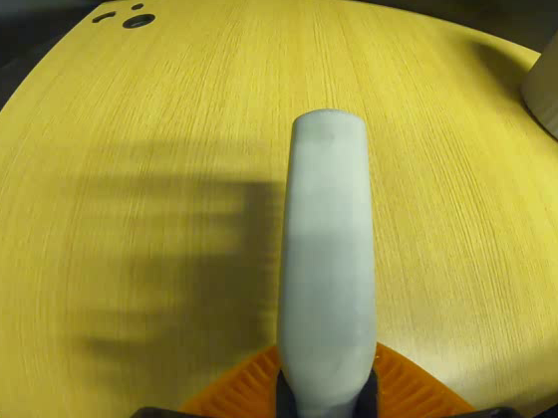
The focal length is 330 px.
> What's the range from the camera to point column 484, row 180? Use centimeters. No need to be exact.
Roughly 28cm.
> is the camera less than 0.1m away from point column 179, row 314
No.
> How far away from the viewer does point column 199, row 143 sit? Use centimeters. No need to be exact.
Roughly 28cm.
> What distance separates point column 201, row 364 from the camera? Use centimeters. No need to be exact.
Roughly 19cm.
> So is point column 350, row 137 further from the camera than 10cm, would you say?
Yes.
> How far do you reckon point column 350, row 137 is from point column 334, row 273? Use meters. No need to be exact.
Roughly 0.07m.
